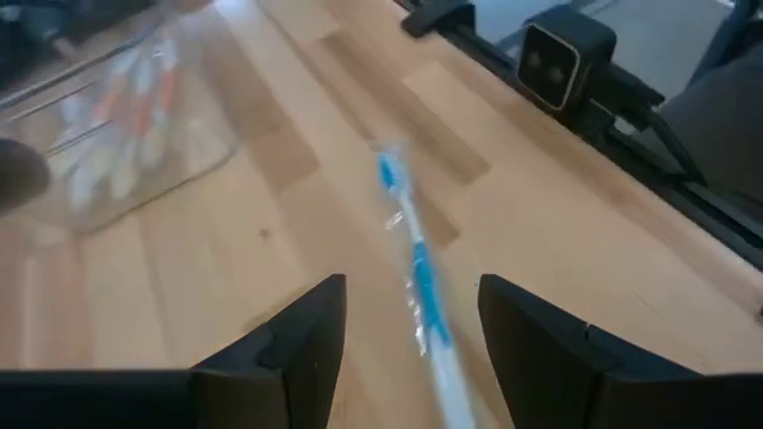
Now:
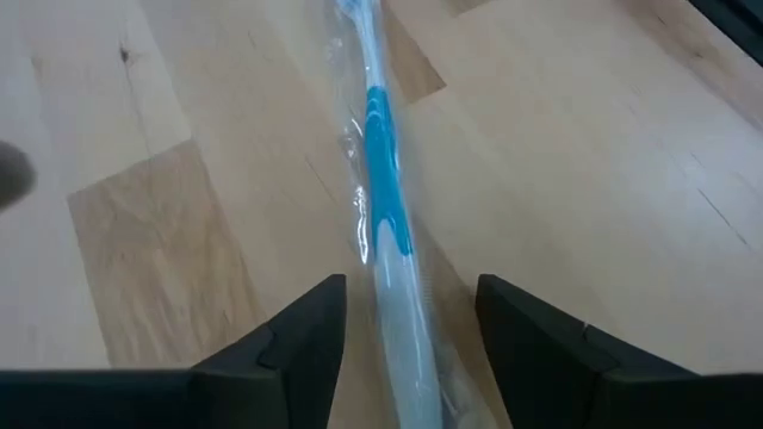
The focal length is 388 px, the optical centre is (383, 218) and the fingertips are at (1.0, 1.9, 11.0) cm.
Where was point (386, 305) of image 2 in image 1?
[440, 383]
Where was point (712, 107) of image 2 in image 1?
[635, 234]
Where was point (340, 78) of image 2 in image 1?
[397, 242]
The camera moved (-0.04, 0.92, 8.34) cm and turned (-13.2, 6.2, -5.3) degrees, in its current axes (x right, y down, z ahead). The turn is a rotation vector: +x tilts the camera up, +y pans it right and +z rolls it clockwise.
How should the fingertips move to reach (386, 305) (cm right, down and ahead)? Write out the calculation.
In image 1: (440, 383)
Lens distortion: small, but the shift is too small to rely on once the turn is undone
Depth by eye: about 11.1 cm
Right of the camera = (x - centre x) * depth / focal length = (386 - 383) * 11.1 / 388 = 0.1 cm
Down from the camera = (y - centre y) * depth / focal length = (305 - 218) * 11.1 / 388 = 2.5 cm
Offset = (right, down, depth) - fingertips = (0.1, 2.5, 11.1) - (1.0, 1.9, 11.0) = (-0.9, 0.6, 0.1) cm
Between the fingers? yes
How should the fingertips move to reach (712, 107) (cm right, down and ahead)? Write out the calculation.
In image 1: (635, 234)
Lens distortion: small
With the camera's turn undone = (635, 234) rotated by (13.2, -6.2, 5.3) degrees = (583, 166)
Shift in x = 583 - 712 = -129 px
Pixels from centre = 583 - 383 = 200 px
Depth = (focal length * move right - pixels from centre * move ahead) / shift = (388 * (-0.04) - 200 * 8.34) / (-129) = (-15.52 - 1668) / (-129) = -1683.52 / (-129) = 13.1 cm
Right of the camera: about 11.3 cm
Down from the camera: about -3.8 cm
Offset = (right, down, depth) - fingertips = (11.3, -3.8, 13.1) - (1.0, 1.9, 11.0) = (10.3, -5.7, 2.1) cm
Between the fingers? no
